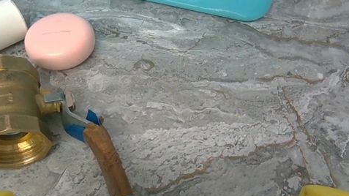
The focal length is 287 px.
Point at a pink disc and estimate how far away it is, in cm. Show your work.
Location: (60, 39)
Edges: (24, 42), (94, 42)
Apparent size = 94 − 24 = 70 px
Real size ≈ 4.8 cm
Distance = focal length × real size / apparent size = 287 × 4.8 / 70 = 19.7 cm
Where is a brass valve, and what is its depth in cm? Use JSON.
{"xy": [8, 113], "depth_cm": 14.5}
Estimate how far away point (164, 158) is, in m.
0.164
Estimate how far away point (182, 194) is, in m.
0.151
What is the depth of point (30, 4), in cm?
25.2
